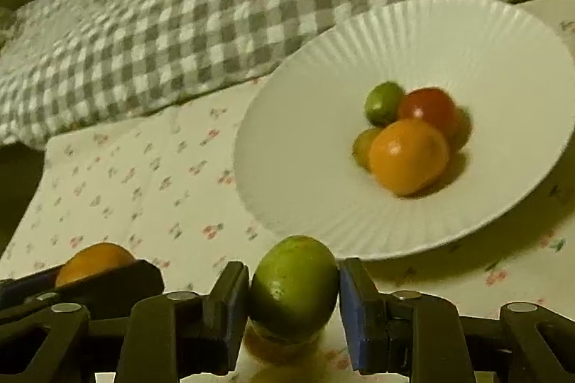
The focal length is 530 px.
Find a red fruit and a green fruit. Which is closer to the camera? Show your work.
Red fruit: pixel (431, 105), depth: about 30.0 cm
Green fruit: pixel (294, 287), depth: about 12.5 cm
Compare the depths: 12.5 < 30.0
Closer: green fruit
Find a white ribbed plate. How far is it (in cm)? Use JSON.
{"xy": [491, 53], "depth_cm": 31.9}
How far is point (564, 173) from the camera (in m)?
0.262
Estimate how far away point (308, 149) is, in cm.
34.1
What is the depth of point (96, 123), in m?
0.550
